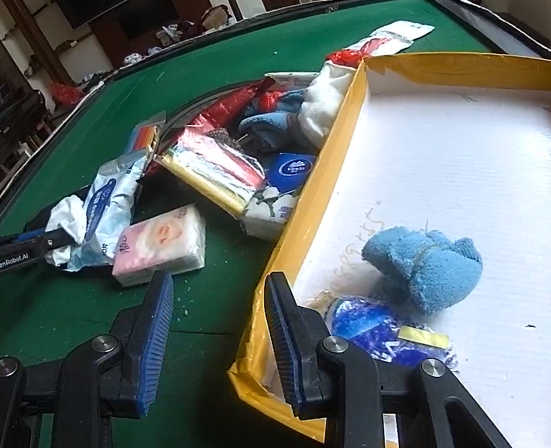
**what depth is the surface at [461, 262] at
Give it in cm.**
15.7 cm, roughly.

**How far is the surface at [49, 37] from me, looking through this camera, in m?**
Roughly 2.241 m from the viewpoint.

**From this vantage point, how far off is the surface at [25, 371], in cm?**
I'd say 6.3 cm.

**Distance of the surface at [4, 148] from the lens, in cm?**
Roughly 153.6 cm.

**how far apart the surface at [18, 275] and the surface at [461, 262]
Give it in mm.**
I get 451 mm.

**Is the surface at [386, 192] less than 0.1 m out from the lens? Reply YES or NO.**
NO

